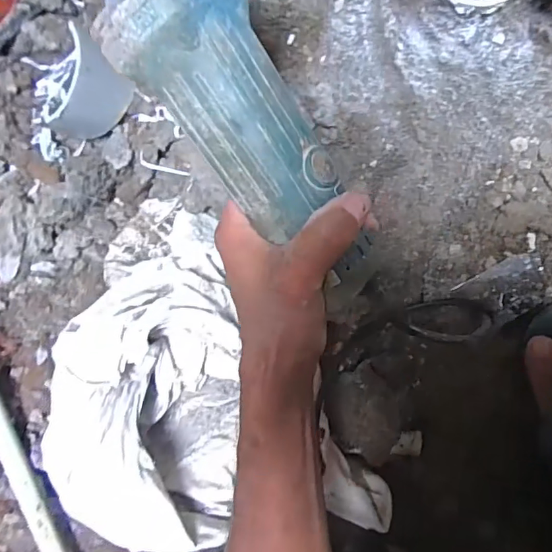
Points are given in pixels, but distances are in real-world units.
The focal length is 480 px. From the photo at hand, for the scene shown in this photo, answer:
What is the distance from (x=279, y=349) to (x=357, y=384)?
0.729 ft

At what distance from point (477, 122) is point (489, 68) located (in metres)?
0.059

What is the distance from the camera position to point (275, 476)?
11.73 inches

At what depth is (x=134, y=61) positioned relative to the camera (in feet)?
0.839

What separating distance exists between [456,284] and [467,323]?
46 millimetres

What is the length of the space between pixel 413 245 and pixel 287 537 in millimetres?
287

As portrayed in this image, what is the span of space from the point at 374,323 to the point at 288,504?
0.231m

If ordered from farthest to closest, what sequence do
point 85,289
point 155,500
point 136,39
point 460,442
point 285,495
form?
point 85,289
point 460,442
point 155,500
point 285,495
point 136,39

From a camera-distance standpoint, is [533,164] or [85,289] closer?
[533,164]

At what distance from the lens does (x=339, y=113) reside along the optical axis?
0.475 m

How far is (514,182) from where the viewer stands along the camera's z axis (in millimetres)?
443

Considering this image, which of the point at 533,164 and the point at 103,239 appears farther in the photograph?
the point at 103,239

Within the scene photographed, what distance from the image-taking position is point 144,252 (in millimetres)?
545

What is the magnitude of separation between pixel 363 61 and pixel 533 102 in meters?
0.177

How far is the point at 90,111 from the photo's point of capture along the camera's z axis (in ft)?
1.744

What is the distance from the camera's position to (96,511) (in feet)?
1.398

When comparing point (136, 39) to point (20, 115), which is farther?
point (20, 115)

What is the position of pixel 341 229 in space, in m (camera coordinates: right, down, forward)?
(0.038, -0.026, 0.255)

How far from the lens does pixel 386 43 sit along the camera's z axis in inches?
18.50

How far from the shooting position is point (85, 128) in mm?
536

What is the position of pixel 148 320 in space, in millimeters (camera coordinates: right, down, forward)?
(-95, 32, 403)

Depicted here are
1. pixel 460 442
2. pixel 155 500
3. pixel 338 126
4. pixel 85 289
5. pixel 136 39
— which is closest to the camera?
pixel 136 39

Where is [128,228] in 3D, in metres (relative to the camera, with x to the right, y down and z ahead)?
(-0.152, -0.055, 0.551)
